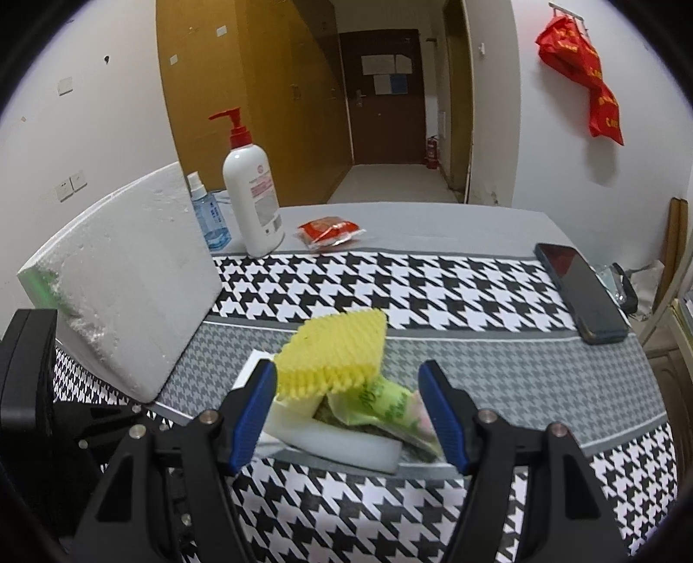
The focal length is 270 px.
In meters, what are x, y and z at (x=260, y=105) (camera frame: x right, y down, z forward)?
(-0.475, -1.035, 1.128)

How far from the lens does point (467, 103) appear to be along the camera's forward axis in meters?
1.783

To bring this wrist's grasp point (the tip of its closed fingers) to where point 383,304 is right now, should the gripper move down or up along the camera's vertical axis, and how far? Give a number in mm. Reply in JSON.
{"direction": "up", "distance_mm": 27}

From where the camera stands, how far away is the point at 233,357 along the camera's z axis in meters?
0.218

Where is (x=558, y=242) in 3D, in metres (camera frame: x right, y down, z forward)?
(0.319, -0.079, 0.302)

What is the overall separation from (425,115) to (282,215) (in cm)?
346.9

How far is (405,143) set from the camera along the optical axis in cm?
315.2

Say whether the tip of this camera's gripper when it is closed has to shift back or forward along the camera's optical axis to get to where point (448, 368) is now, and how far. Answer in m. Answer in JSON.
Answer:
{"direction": "forward", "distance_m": 0.058}

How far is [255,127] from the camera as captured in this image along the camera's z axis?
112.6cm

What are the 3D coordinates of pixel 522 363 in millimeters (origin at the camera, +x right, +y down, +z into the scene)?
(143, 56, 176)

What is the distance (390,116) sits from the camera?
293.7 cm

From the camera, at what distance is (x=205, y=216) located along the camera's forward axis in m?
0.352

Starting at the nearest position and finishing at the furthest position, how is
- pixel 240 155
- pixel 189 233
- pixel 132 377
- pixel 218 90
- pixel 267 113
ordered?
pixel 132 377, pixel 189 233, pixel 240 155, pixel 218 90, pixel 267 113

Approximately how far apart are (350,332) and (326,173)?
252.4cm

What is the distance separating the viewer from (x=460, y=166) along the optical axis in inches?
88.05

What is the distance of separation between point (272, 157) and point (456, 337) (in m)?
1.516

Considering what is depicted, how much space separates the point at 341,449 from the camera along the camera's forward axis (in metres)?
0.140

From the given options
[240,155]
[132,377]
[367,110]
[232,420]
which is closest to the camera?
[232,420]

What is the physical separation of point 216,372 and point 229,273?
0.155 meters

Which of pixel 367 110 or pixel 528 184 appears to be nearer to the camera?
pixel 528 184

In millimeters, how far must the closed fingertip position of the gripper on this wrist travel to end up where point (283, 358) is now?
40

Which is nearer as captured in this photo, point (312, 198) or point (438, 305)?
point (438, 305)

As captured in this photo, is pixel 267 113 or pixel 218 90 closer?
pixel 218 90

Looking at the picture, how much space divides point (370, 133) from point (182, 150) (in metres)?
2.692

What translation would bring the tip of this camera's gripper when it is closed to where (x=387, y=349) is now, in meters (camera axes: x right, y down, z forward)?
(0.031, 0.007, 0.080)

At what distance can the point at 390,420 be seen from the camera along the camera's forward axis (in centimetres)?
13.0
